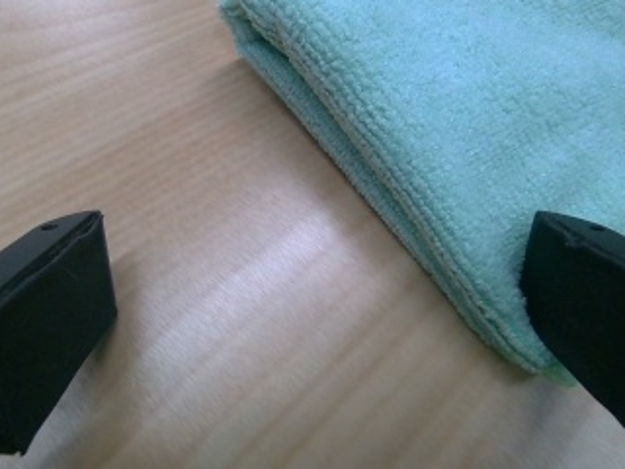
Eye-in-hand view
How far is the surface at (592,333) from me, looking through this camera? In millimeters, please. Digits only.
75
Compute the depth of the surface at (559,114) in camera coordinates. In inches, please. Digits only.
4.0
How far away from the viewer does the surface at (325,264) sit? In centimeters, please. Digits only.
10.4
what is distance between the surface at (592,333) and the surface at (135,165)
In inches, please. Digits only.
4.2
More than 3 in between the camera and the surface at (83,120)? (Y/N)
Y
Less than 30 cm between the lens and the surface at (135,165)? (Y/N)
Y
